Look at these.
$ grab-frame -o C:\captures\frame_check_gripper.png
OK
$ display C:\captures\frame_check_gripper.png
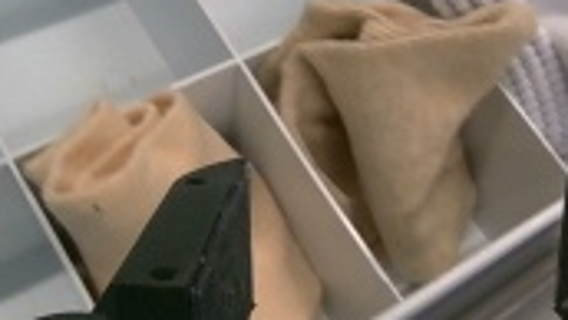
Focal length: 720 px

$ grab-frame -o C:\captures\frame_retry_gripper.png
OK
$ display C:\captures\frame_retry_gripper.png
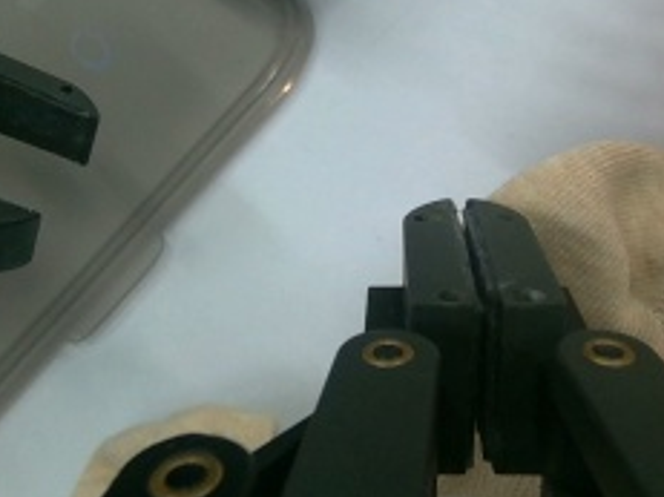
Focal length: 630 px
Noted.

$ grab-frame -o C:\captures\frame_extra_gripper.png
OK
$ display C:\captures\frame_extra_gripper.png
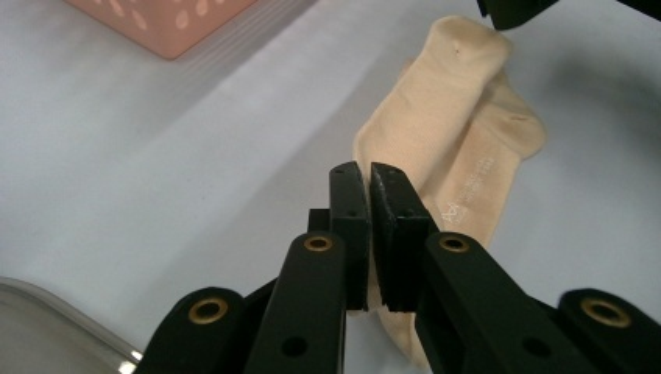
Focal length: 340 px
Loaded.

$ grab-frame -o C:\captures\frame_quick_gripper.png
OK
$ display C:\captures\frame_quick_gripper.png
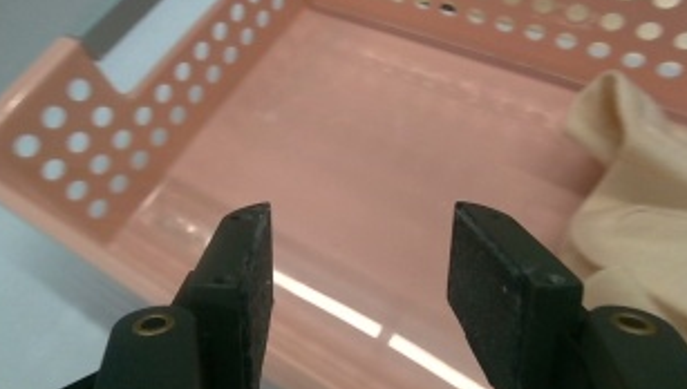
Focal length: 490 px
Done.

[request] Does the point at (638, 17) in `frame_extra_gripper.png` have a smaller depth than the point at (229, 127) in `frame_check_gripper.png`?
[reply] no
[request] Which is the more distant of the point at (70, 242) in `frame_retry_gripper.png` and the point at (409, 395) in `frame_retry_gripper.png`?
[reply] the point at (70, 242) in `frame_retry_gripper.png`
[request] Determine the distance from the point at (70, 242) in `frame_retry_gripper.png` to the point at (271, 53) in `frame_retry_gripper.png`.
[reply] 3.8 inches
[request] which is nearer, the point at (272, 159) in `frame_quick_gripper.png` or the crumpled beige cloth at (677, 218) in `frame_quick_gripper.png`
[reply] the crumpled beige cloth at (677, 218) in `frame_quick_gripper.png`
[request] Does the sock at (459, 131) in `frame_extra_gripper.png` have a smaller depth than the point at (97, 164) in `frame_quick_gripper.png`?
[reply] yes
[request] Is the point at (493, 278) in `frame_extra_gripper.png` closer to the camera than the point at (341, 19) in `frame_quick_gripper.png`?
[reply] yes
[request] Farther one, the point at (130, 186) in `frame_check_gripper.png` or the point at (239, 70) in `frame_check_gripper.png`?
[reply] the point at (239, 70) in `frame_check_gripper.png`
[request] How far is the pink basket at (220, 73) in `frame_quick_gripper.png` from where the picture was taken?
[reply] 10.1 inches
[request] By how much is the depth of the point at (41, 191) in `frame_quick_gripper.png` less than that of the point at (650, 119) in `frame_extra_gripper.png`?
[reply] 2.1 inches
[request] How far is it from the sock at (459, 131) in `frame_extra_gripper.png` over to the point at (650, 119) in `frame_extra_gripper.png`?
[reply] 7.0 inches
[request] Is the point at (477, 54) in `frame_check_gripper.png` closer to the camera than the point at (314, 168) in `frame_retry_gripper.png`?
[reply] yes
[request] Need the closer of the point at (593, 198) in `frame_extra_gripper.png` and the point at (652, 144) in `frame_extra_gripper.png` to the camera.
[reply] the point at (593, 198) in `frame_extra_gripper.png`
